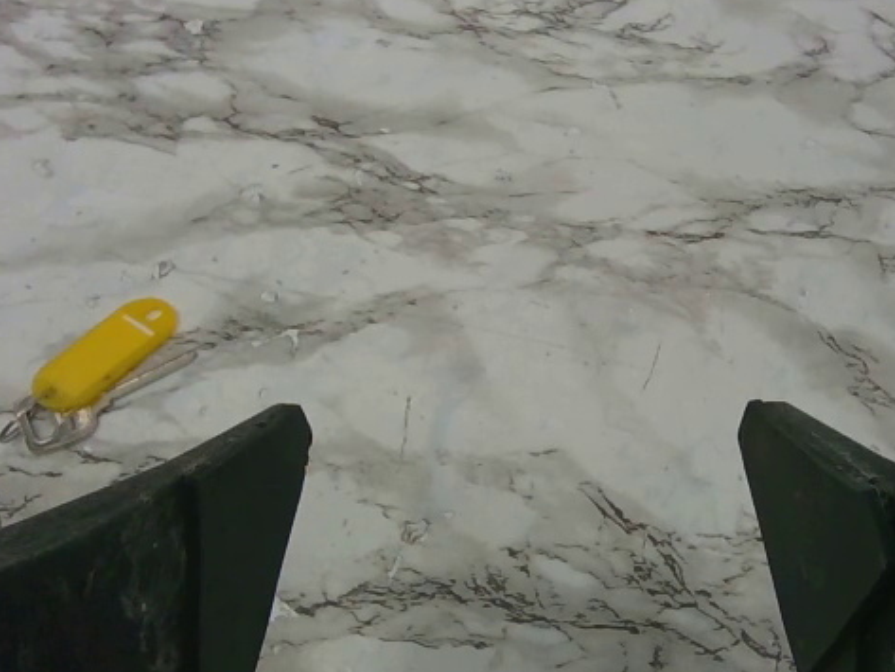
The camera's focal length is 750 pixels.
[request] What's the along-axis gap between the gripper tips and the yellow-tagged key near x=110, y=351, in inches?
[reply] About 2.6 in.
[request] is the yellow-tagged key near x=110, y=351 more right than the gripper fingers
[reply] No.
